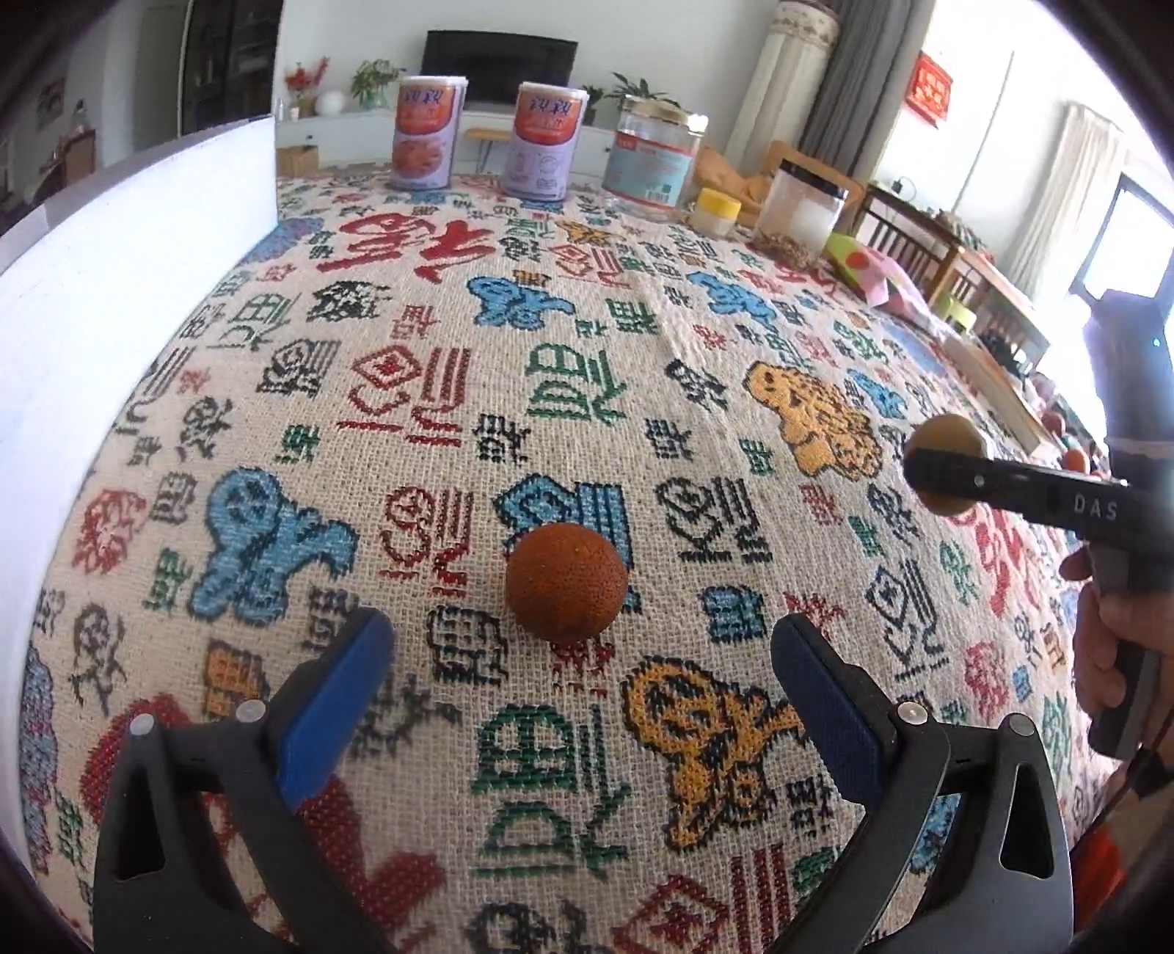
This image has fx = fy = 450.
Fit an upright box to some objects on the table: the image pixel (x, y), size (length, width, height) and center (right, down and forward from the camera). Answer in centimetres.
1. orange ball: [566, 583]; [2.9, 2.6, 2.6]; [-0.7, 3.1, 11.5] cm

